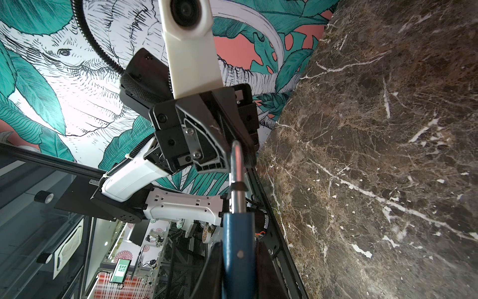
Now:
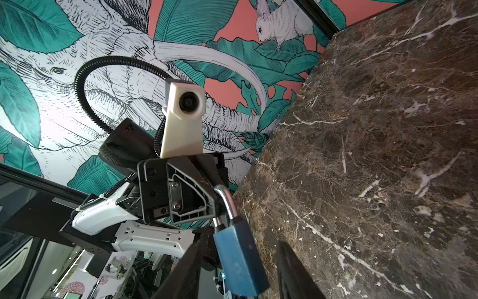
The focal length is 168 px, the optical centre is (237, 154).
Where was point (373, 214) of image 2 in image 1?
[429, 159]
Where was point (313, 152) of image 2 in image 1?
[344, 102]
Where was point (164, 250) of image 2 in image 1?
[195, 215]
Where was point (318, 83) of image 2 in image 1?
[347, 18]
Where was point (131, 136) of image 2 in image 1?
moved
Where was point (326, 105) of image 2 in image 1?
[359, 43]
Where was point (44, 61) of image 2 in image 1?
[49, 43]
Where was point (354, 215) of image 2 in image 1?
[403, 163]
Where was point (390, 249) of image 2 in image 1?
[456, 195]
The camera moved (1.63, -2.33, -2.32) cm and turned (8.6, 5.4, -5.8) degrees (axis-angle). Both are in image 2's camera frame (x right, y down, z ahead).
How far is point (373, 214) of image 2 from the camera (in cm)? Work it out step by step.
Match in image 1: (429, 159)
Lens distortion: small
With the camera's turn undone = (429, 159) rotated by (-8.6, -5.4, 5.8) degrees = (397, 200)
Disparity in x = 397 - 373 = 24 px
Pixels from centre = 397 - 237 = 160 px
Depth = (focal length * move right - pixels from centre * move ahead) / disparity = (168 * 1.63 - 160 * (-2.32)) / 24 = (273.84 - (-371.2)) / 24 = 645.04 / 24 = 26.9 cm
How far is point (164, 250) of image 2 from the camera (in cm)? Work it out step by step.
Match in image 1: (195, 215)
Lens distortion: small, but non-square pixels can throw off triangulation
Depth by eye ≈ 42.2 cm
